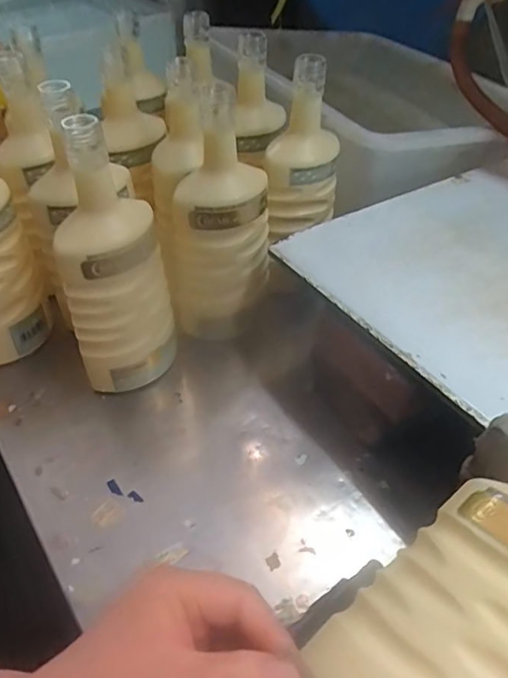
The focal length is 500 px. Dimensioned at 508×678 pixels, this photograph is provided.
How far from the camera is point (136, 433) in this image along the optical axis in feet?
1.613

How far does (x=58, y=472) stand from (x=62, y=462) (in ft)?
0.036

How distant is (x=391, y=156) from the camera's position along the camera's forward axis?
1.938ft

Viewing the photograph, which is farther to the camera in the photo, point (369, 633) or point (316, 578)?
point (316, 578)

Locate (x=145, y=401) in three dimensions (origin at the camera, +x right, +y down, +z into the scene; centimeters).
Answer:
(-11.3, 6.6, 52.3)

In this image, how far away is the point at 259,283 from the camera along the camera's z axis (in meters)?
0.558

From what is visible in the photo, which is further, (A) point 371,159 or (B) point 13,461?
(A) point 371,159

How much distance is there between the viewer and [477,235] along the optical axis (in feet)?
1.750

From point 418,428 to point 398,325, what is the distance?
9.6 centimetres

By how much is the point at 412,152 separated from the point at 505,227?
13.9cm

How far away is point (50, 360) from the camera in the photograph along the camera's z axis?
580 mm

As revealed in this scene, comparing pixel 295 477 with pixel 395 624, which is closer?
pixel 395 624

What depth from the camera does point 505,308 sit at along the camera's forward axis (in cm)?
45.2

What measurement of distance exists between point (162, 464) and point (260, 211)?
26.4 cm

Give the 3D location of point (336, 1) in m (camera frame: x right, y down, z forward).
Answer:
(0.165, -0.679, 1.033)

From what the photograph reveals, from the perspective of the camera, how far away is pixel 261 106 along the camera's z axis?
1.939ft

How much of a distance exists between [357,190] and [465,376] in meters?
0.299

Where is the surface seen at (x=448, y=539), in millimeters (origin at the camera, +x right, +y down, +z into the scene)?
(110, 113, 281)

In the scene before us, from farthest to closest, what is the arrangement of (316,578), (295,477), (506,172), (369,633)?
(506,172) > (295,477) > (316,578) > (369,633)

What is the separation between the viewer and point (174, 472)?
46.1 centimetres

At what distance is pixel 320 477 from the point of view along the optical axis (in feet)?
1.511

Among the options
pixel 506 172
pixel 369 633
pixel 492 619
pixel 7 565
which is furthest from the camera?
pixel 7 565

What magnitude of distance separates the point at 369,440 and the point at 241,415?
0.413ft
